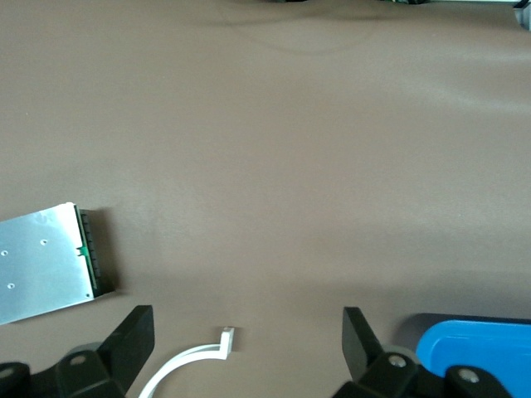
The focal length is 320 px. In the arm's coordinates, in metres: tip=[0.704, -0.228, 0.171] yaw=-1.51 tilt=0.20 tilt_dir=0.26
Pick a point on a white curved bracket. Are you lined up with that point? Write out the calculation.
White curved bracket: pixel (212, 351)
Where the gripper would land: (265, 278)
Offset right in the picture ≈ -0.052 m
Offset up in the picture ≈ -0.067 m
Picture right, in the arm's axes = (cos(yaw), sin(yaw)) = (cos(-1.51), sin(-1.51)) = (0.061, -0.998)
Picture up, in the arm's axes = (-sin(yaw), cos(yaw)) = (0.998, 0.061)
Move = offset right * picture right + offset up * picture up = -0.052 * (0.061, -0.998) + (-0.067) * (0.998, 0.061) = (-0.070, 0.048) m
New position = tip + move = (0.704, -0.228) + (-0.070, 0.048) = (0.634, -0.180) m
Length of the move = sqrt((-0.070)^2 + 0.048^2) = 0.085 m
Lined up (within 0.02 m)? 0.085 >= 0.02, so no
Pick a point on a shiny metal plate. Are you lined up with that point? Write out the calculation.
Shiny metal plate: pixel (45, 261)
Where the gripper would land: (265, 278)
Offset right in the picture ≈ -0.215 m
Offset up in the picture ≈ 0.024 m
Picture right, in the arm's axes = (cos(yaw), sin(yaw)) = (cos(-1.51), sin(-1.51)) = (0.061, -0.998)
Picture up, in the arm's axes = (-sin(yaw), cos(yaw)) = (0.998, 0.061)
Move = offset right * picture right + offset up * picture up = -0.215 * (0.061, -0.998) + 0.024 * (0.998, 0.061) = (0.011, 0.216) m
New position = tip + move = (0.704, -0.228) + (0.011, 0.216) = (0.715, -0.012) m
Length of the move = sqrt(0.011^2 + 0.216^2) = 0.216 m
Lined up (within 0.02 m)? 0.216 >= 0.02, so no
